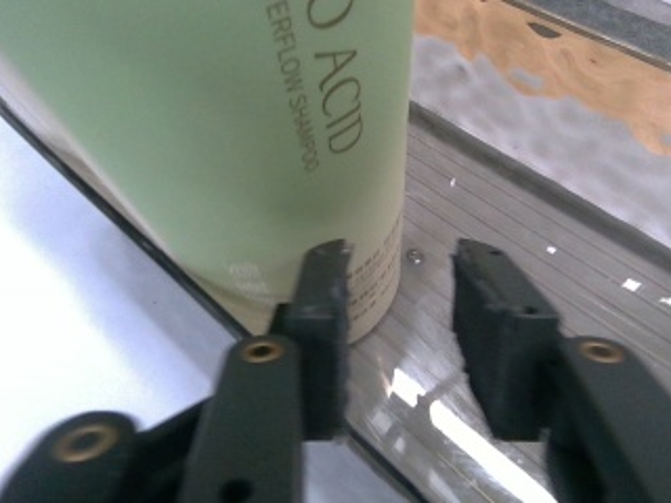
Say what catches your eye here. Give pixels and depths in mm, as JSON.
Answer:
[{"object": "green shampoo bottle", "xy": [223, 137], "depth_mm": 74}, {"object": "metal tray", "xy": [592, 260], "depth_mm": 188}]

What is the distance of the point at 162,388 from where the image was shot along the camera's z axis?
0.184 meters

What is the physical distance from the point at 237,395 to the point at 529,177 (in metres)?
0.191

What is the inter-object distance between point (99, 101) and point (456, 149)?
0.184 meters

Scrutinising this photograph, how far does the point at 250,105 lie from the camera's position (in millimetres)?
69

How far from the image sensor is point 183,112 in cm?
6.9

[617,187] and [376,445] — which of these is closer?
[376,445]

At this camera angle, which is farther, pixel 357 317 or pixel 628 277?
pixel 628 277

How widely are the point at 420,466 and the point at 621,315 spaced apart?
100 millimetres

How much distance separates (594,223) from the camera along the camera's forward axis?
196 mm

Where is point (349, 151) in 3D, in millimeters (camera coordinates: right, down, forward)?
(3, -19, 87)

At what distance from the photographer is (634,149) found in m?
0.168

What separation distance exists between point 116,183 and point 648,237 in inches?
8.03

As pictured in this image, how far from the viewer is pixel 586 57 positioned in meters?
0.155

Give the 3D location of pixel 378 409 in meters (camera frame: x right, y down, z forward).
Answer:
(0.016, 0.059, 0.170)

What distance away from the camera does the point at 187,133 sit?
72mm

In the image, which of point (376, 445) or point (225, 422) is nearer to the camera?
point (225, 422)

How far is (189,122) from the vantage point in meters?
0.071
